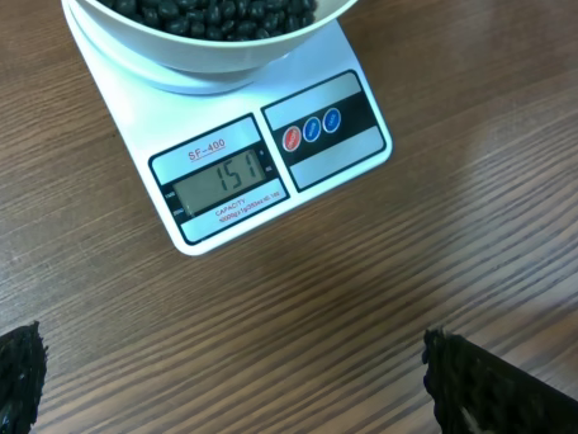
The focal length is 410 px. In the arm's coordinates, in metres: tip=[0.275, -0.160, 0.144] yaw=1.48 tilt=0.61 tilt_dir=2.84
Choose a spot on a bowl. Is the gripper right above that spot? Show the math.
Bowl: at (194, 55)
Going straight down, the gripper lands at: (205, 297)
Error right in the image ≈ -0.012 m
Error up in the image ≈ 0.104 m
Image right, in the arm's axes = (cos(yaw), sin(yaw)) = (cos(1.48), sin(1.48)) = (0.091, 0.996)
Image up, in the arm's axes = (-sin(yaw), cos(yaw)) = (-0.996, 0.091)
Move = error right * image right + error up * image up = -0.012 * (0.091, 0.996) + 0.104 * (-0.996, 0.091) = (-0.105, -0.002) m
New position = tip + move = (0.275, -0.160) + (-0.105, -0.002) = (0.170, -0.162) m
Distance to move = sqrt((-0.105)^2 + (-0.002)^2) = 0.105 m
Lined up (within 0.02 m)? 0.105 >= 0.02, so no
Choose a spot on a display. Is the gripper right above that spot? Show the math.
Display: at (231, 175)
Going straight down, the gripper lands at: (205, 297)
Error right in the image ≈ 0.013 m
Error up in the image ≈ 0.070 m
Image right, in the arm's axes = (cos(yaw), sin(yaw)) = (cos(1.48), sin(1.48)) = (0.091, 0.996)
Image up, in the arm's axes = (-sin(yaw), cos(yaw)) = (-0.996, 0.091)
Move = error right * image right + error up * image up = 0.013 * (0.091, 0.996) + 0.070 * (-0.996, 0.091) = (-0.069, 0.019) m
New position = tip + move = (0.275, -0.160) + (-0.069, 0.019) = (0.206, -0.141) m
Distance to move = sqrt((-0.069)^2 + 0.019^2) = 0.072 m
Lined up (within 0.02 m)? 0.072 >= 0.02, so no
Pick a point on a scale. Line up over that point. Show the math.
Scale: at (250, 140)
Going straight down, the gripper lands at: (205, 297)
Error right in the image ≈ 0.023 m
Error up in the image ≈ 0.092 m
Image right, in the arm's axes = (cos(yaw), sin(yaw)) = (cos(1.48), sin(1.48)) = (0.091, 0.996)
Image up, in the arm's axes = (-sin(yaw), cos(yaw)) = (-0.996, 0.091)
Move = error right * image right + error up * image up = 0.023 * (0.091, 0.996) + 0.092 * (-0.996, 0.091) = (-0.090, 0.031) m
New position = tip + move = (0.275, -0.160) + (-0.090, 0.031) = (0.185, -0.129) m
Distance to move = sqrt((-0.090)^2 + 0.031^2) = 0.095 m
Lined up already (within 0.02 m)? 0.095 >= 0.02, so no
